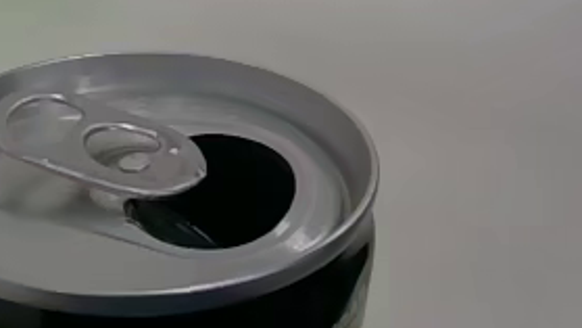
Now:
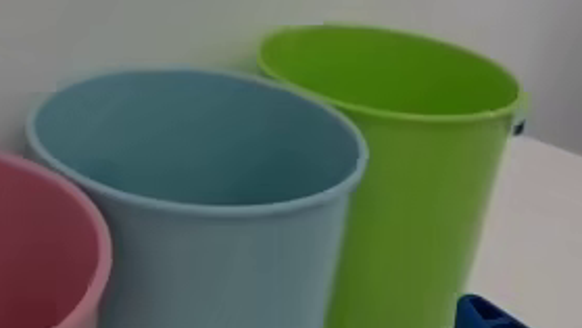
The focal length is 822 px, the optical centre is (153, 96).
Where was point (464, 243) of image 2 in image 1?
out of view
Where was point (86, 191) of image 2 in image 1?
out of view
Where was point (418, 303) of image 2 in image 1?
out of view
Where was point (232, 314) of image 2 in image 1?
out of view
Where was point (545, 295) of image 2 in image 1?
out of view
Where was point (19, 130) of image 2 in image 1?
out of view
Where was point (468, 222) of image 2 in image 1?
out of view
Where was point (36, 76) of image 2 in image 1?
out of view
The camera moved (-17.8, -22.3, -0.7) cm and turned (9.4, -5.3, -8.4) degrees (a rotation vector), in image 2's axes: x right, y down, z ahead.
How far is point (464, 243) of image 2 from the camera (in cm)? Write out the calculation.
Match in image 1: out of view, so can't triangulate
Depth by eye ≈ 49.4 cm
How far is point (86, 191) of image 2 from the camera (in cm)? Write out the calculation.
Match in image 1: out of view, so can't triangulate
Depth by eye ≈ 34.3 cm
